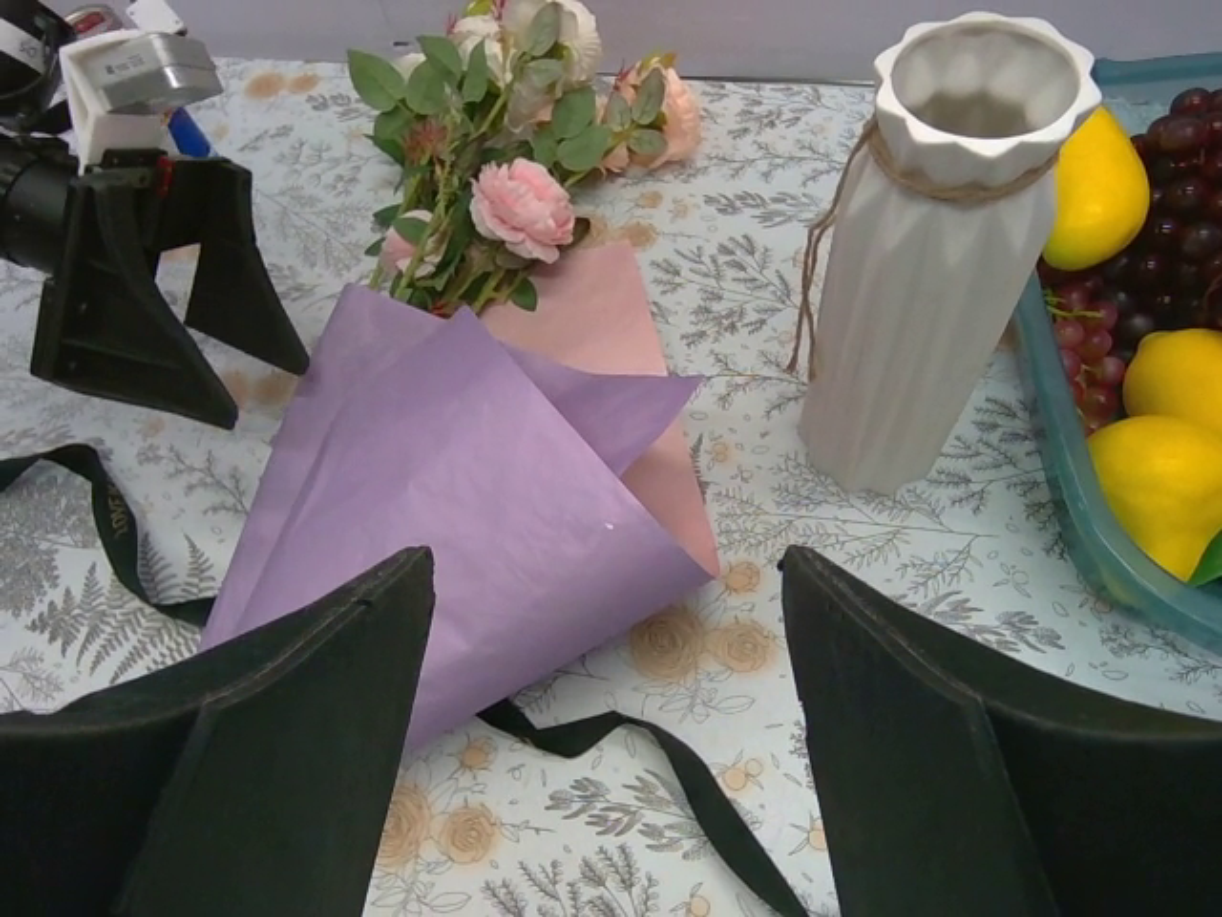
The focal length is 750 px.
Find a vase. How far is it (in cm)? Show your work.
Position in the image: (982, 94)
Edges: (836, 214), (1025, 286)
Span in pixels = sqrt((1025 - 836)^2 + (286 - 214)^2) = 202 px
True span: about 7.8 cm
Depth = focal length * true span / span in pixels = 750 * 7.8 / 202 = 29.0 cm
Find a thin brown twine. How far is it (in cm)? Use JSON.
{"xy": [871, 142], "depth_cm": 26.8}
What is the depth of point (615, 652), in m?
0.414
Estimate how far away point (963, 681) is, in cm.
8.1
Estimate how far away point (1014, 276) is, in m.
0.282
